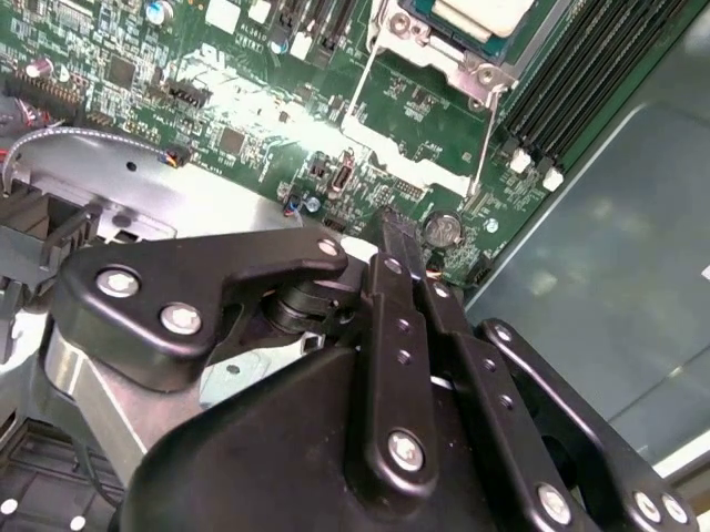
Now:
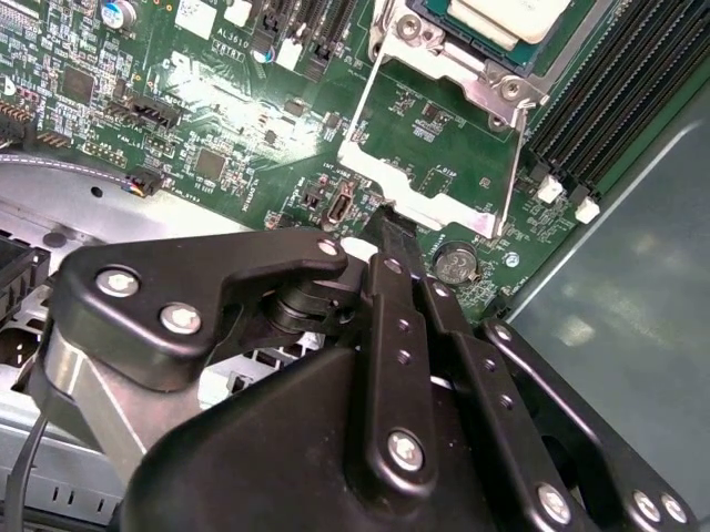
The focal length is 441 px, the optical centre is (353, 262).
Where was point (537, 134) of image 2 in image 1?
[510, 114]
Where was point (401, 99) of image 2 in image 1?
[394, 84]
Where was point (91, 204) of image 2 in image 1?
[126, 177]
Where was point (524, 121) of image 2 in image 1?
[496, 102]
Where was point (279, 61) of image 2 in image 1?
[292, 52]
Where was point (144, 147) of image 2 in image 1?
[176, 126]
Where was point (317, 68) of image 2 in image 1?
[324, 57]
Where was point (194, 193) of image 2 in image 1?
[217, 166]
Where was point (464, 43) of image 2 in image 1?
[446, 37]
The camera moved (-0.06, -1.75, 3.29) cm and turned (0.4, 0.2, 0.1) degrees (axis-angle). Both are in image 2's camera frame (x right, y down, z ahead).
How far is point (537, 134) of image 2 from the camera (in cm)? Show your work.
Same point in image 1: (510, 114)
Lens distortion: small
Corrected for the turn = (510, 114) rotated by (-0.4, -0.2, -0.1) degrees = (508, 117)
Shift in x = 508 − 537 = -29 px
Pixels from centre = 508 − 353 = 155 px
Depth = (focal length × move right − pixels from centre × move ahead) / shift = (441 × (-0.06) − 155 × 3.29) / (-29) = (-26.46 − 509.95) / (-29) = -536.41 / (-29) = 18.5 cm
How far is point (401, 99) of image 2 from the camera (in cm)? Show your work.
Same point in image 1: (394, 84)
Lens distortion: small
Corrected for the turn = (394, 84) rotated by (-0.4, -0.2, -0.1) degrees = (392, 88)
Shift in y = 88 − 99 = -11 px
Pixels from centre = 88 − 262 = -174 px
Depth = (focal length × move down − pixels from centre × move ahead) / shift = (441 × (-1.75) − (-174) × 3.29) / (-11) = (-771.75 − (-572.46)) / (-11) = -199.29 / (-11) = 18.1 cm
